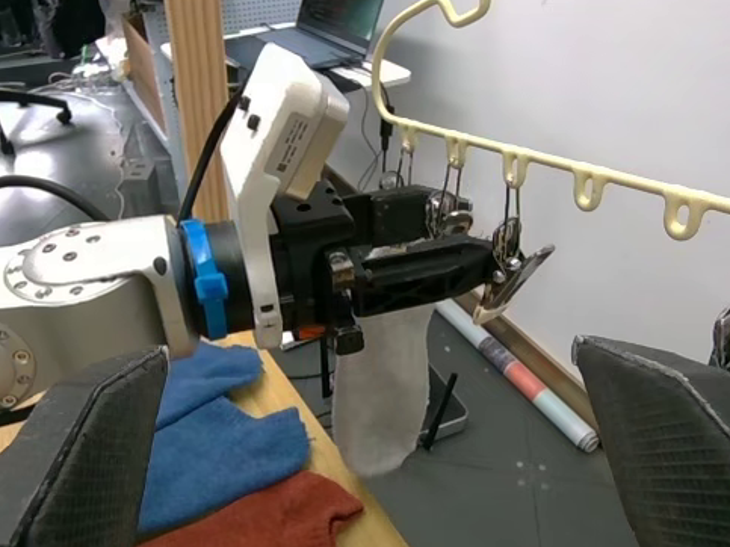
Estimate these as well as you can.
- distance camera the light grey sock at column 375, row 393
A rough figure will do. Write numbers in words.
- thirty-five centimetres
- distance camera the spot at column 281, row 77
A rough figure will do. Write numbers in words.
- twenty centimetres
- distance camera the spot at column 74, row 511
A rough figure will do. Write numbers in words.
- six centimetres
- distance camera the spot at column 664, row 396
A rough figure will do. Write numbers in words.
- eight centimetres
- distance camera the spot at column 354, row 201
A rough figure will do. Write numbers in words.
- twenty-seven centimetres
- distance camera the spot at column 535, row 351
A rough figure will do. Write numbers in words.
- one hundred twenty-eight centimetres
